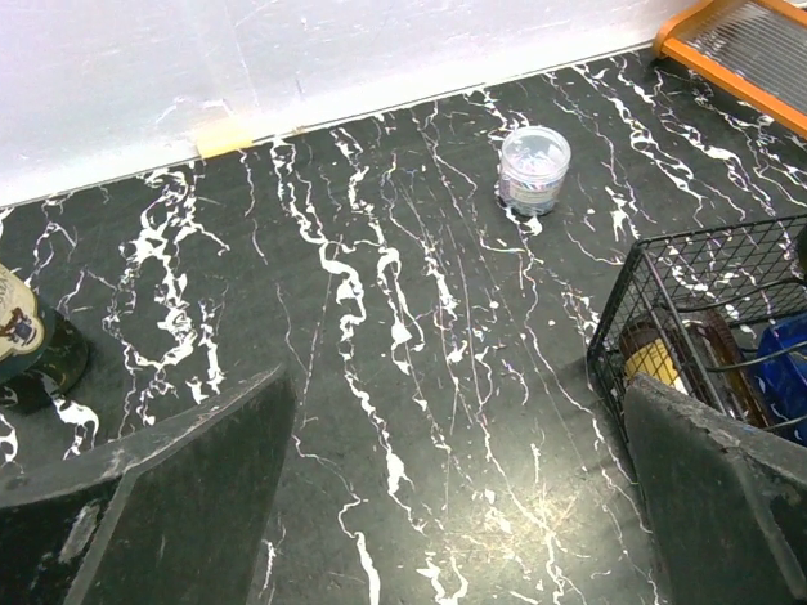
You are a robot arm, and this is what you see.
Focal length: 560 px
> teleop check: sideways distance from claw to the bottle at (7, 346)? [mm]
291 mm to the left
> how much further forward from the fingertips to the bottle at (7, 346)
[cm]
12.7 cm
